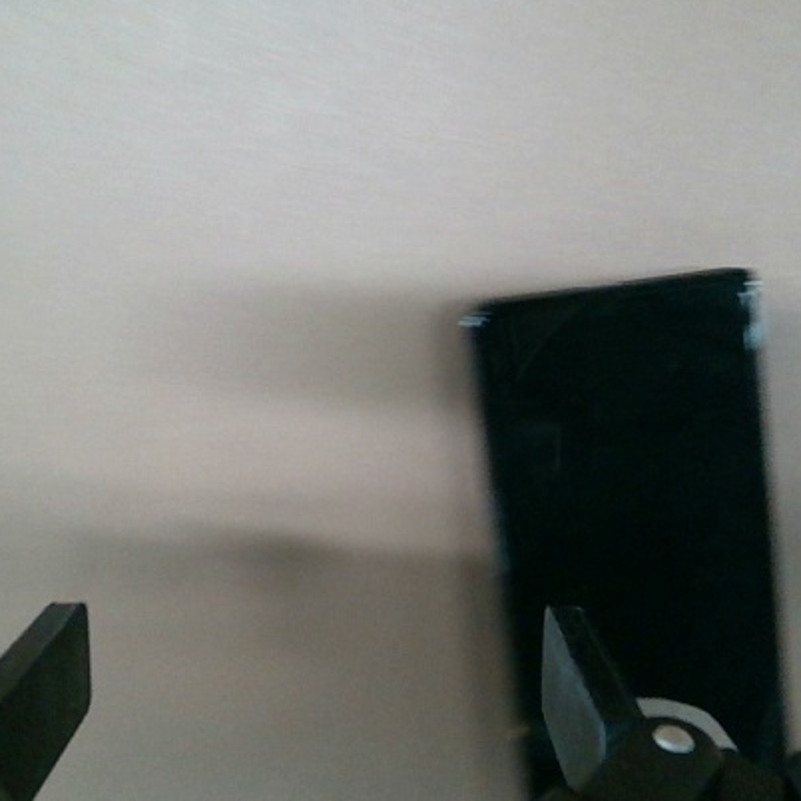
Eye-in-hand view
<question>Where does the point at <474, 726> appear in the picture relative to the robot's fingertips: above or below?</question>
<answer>In the picture, the point at <474, 726> is below the robot's fingertips.</answer>
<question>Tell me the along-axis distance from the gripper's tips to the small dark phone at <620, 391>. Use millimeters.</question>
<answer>Approx. 19 mm.</answer>
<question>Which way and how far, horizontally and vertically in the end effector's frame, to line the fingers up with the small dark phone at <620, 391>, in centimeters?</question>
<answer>Shift 6.9 cm to the right and 4.7 cm up.</answer>
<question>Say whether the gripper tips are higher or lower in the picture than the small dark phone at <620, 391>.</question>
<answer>In the picture, the gripper tips appear lower than the small dark phone at <620, 391>.</answer>
